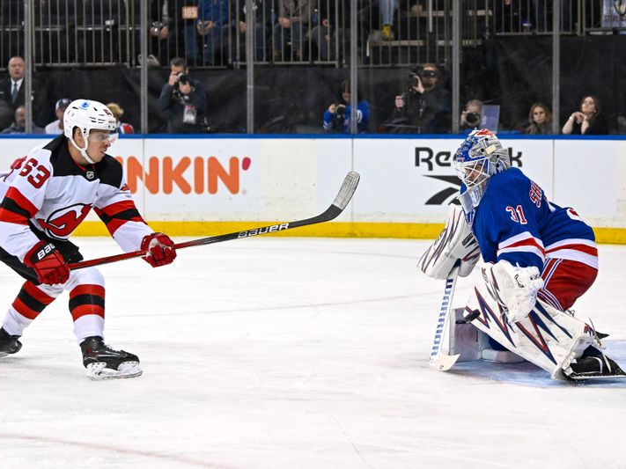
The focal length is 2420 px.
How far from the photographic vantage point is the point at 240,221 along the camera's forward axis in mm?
18857

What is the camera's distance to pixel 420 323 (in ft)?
34.5

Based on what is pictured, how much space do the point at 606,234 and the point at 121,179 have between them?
31.0 ft

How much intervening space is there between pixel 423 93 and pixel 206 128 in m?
1.82

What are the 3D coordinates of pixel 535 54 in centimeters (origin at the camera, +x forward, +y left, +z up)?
(1835, -169, 136)

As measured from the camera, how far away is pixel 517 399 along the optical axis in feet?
23.9

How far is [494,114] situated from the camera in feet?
61.2

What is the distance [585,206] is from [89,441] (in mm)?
11691

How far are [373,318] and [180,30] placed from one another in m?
9.08

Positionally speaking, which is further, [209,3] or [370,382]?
[209,3]

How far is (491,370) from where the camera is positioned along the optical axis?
27.0 ft

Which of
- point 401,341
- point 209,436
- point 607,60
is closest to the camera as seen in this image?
point 209,436

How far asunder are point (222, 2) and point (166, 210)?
1805 millimetres

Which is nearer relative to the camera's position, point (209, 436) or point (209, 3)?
point (209, 436)

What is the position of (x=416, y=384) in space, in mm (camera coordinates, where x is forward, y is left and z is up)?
(7779, -334, -485)

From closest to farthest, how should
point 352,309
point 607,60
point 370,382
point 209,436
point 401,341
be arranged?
point 209,436 → point 370,382 → point 401,341 → point 352,309 → point 607,60

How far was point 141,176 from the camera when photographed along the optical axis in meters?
18.9

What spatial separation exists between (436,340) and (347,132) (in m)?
10.6

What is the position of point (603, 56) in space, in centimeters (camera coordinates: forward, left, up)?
(1813, -218, 133)

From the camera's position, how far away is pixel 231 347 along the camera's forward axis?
930 cm

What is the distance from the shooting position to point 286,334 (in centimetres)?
984

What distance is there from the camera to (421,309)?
11.4m

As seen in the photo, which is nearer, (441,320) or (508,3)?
(441,320)
